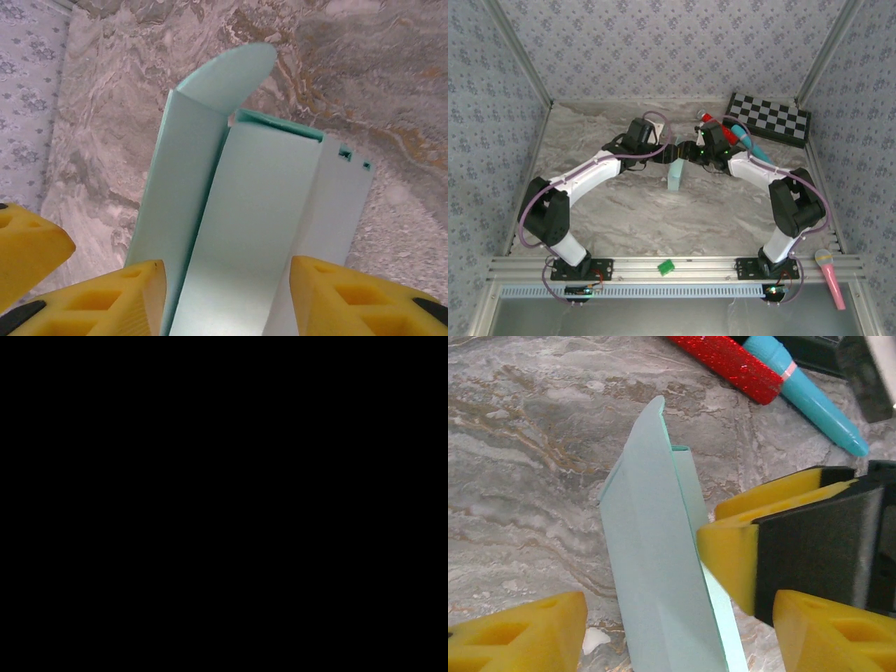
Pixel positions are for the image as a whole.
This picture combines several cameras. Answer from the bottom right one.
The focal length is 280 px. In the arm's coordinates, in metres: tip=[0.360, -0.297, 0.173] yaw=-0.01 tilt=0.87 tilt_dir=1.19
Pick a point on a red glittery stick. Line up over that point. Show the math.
Red glittery stick: pixel (728, 360)
Going straight down, the gripper lands at: (606, 604)
Error right in the image ≈ 0.110 m
Error up in the image ≈ 0.267 m
Image right, in the arm's axes = (cos(yaw), sin(yaw)) = (cos(-0.01), sin(-0.01)) = (1.000, -0.010)
Image up, in the arm's axes = (-sin(yaw), cos(yaw)) = (0.010, 1.000)
Move = error right * image right + error up * image up = 0.110 * (1.000, -0.010) + 0.267 * (0.010, 1.000) = (0.113, 0.266) m
Target = tip + move = (0.360, -0.297) + (0.113, 0.266) = (0.473, -0.031) m
Length of the move = sqrt(0.113^2 + 0.266^2) = 0.289 m
Lined up before the move (within 0.02 m)? 0.289 >= 0.02, so no
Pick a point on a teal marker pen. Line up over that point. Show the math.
Teal marker pen: pixel (812, 402)
Going straight down, the gripper lands at: (606, 604)
Error right in the image ≈ 0.241 m
Error up in the image ≈ 0.252 m
Image right, in the arm's axes = (cos(yaw), sin(yaw)) = (cos(-0.01), sin(-0.01)) = (1.000, -0.010)
Image up, in the arm's axes = (-sin(yaw), cos(yaw)) = (0.010, 1.000)
Move = error right * image right + error up * image up = 0.241 * (1.000, -0.010) + 0.252 * (0.010, 1.000) = (0.244, 0.250) m
Target = tip + move = (0.360, -0.297) + (0.244, 0.250) = (0.604, -0.047) m
Length of the move = sqrt(0.244^2 + 0.250^2) = 0.349 m
Lined up before the move (within 0.02 m)? 0.349 >= 0.02, so no
